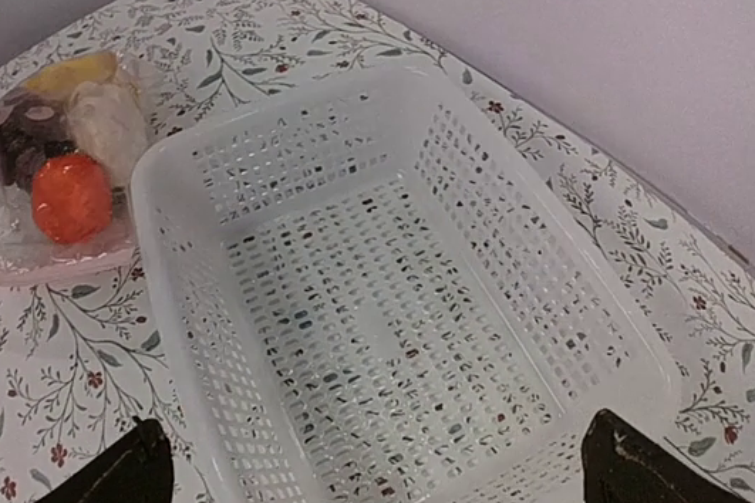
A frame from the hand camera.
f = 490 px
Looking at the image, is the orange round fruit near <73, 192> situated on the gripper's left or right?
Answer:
Should be left.
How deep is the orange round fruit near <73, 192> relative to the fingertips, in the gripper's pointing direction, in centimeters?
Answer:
That'd be 26.5 centimeters.
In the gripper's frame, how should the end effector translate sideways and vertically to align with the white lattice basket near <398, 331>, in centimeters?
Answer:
The in-plane displacement from the gripper axis to the white lattice basket near <398, 331> amounts to 2.2 centimeters to the right and 16.3 centimeters down.
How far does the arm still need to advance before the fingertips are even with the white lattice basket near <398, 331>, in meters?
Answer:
The white lattice basket near <398, 331> is 0.229 meters ahead.
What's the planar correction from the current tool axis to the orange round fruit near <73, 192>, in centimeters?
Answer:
To center the orange round fruit near <73, 192> on the tool axis, the gripper moves 25.1 centimeters to the left and 5.8 centimeters down.
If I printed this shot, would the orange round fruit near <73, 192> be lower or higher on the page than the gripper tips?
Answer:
In the shot, the orange round fruit near <73, 192> appears higher than the gripper tips.
